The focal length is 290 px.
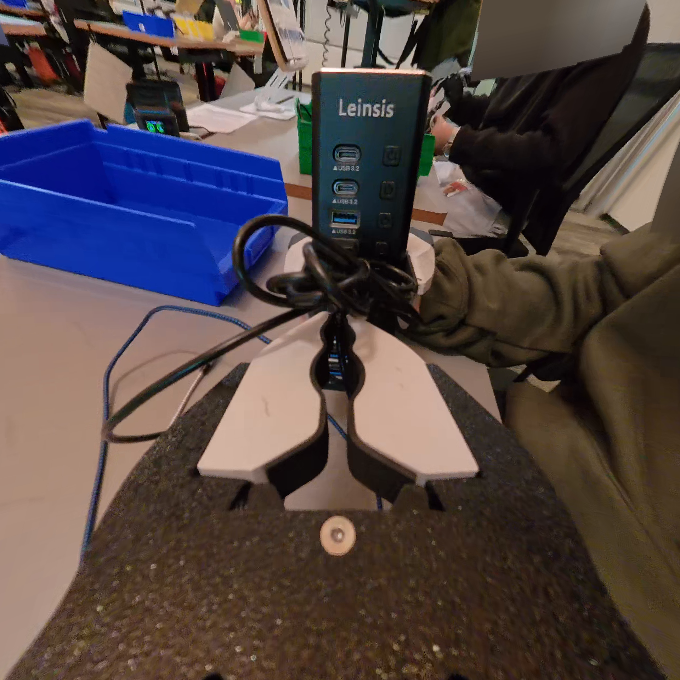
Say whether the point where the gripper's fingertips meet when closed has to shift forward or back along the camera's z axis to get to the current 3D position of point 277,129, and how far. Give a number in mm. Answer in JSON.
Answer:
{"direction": "forward", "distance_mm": 713}

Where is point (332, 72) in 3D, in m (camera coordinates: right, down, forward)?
(-0.003, -0.105, 0.112)

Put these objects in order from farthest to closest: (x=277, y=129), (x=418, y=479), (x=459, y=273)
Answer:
1. (x=277, y=129)
2. (x=459, y=273)
3. (x=418, y=479)

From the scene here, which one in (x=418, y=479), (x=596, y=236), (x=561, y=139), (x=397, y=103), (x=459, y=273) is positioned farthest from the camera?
(x=596, y=236)

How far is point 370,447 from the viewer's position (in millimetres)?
68

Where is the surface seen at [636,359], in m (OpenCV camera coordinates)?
(0.242, 0.016, 0.233)

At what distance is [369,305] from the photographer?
0.397ft

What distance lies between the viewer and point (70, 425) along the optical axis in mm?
217

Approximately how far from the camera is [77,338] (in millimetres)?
271

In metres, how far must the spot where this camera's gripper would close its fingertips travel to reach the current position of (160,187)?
0.46

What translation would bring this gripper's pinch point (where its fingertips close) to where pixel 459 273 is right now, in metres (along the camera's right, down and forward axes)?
(0.120, -0.056, 0.142)

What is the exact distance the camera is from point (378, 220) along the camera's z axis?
145 millimetres

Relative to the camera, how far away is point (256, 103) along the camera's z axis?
95.8cm

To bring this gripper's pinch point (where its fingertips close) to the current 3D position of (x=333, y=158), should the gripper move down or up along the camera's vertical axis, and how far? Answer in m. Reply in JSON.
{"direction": "up", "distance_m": 0.073}

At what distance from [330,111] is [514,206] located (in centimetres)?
104.4

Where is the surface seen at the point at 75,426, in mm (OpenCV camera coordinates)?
(-201, 65, 216)

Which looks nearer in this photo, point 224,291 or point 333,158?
point 333,158

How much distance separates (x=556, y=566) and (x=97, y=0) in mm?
5330

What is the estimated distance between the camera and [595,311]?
29.7 centimetres

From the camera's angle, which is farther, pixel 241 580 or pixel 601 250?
pixel 601 250

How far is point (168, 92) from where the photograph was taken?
64.6 centimetres

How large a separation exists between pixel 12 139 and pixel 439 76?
289.3 cm

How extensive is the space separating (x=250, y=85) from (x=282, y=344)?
4.38 metres

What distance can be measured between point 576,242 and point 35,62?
6.42 meters

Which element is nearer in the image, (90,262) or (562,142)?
(90,262)

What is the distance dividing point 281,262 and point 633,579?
42.7cm

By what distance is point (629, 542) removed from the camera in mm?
173
